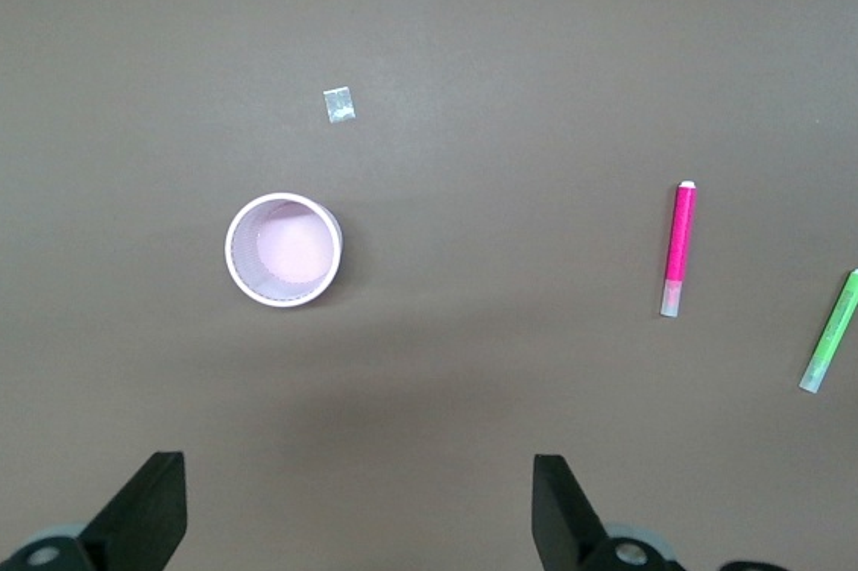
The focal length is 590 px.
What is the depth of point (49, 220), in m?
0.548
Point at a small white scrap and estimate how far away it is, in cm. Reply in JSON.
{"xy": [337, 97], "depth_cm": 54.7}
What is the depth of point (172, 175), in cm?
54.8
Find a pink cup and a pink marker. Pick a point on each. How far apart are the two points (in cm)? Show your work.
Pink cup: at (283, 245), depth ≈ 55.0 cm
Pink marker: at (688, 192), depth ≈ 55.9 cm
Difference across the image ≈ 38.8 cm
Depth difference = 55.9 - 55.0 = 0.9 cm
Distance = sqrt(difference across the image^2 + depth difference^2) = sqrt(38.8^2 + 0.9^2) = 38.8 cm
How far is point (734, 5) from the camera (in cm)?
55.1
